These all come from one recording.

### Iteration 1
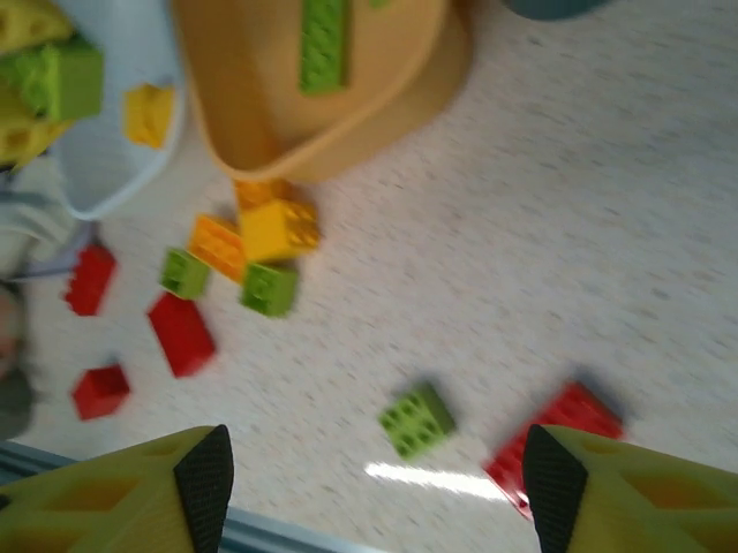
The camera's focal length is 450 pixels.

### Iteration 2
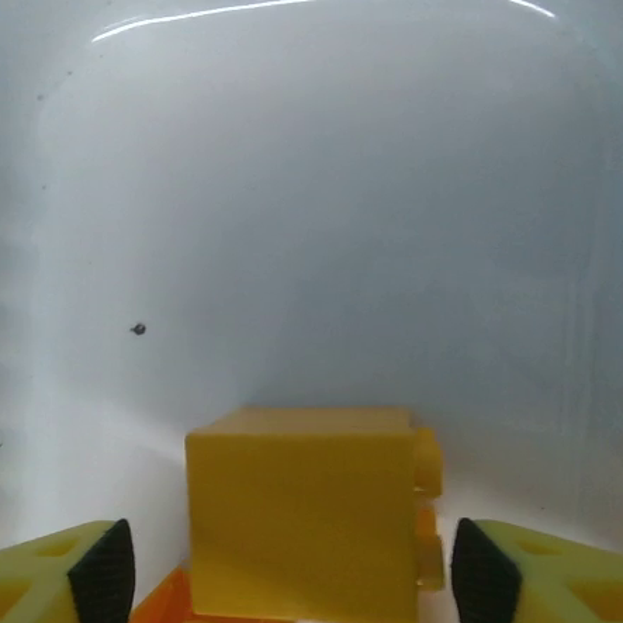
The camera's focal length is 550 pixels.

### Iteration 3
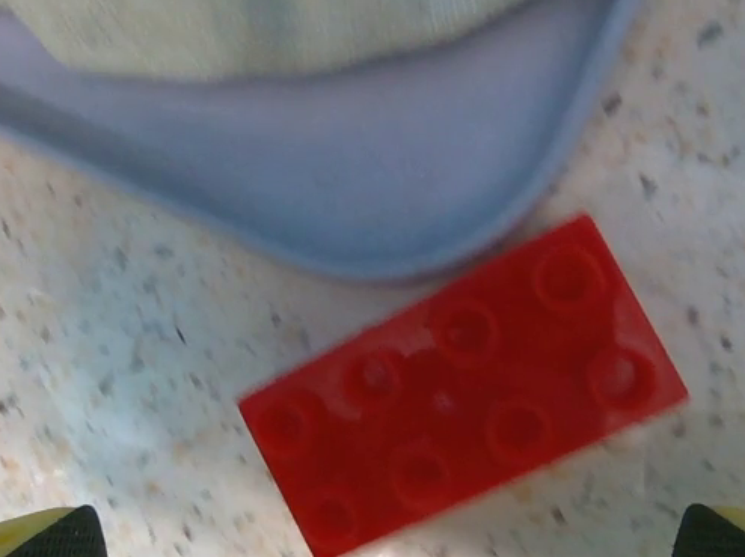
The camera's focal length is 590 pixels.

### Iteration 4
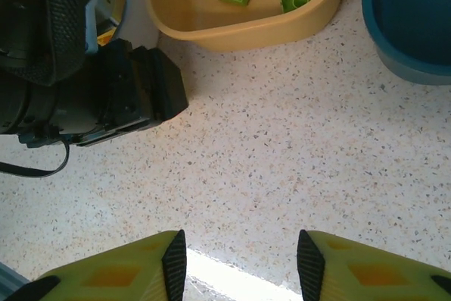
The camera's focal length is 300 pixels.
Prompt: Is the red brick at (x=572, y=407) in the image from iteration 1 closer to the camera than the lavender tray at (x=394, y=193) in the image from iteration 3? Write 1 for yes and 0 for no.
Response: 0

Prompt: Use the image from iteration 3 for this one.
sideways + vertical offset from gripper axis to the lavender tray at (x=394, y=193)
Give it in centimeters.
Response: right: 0.1, up: 4.6

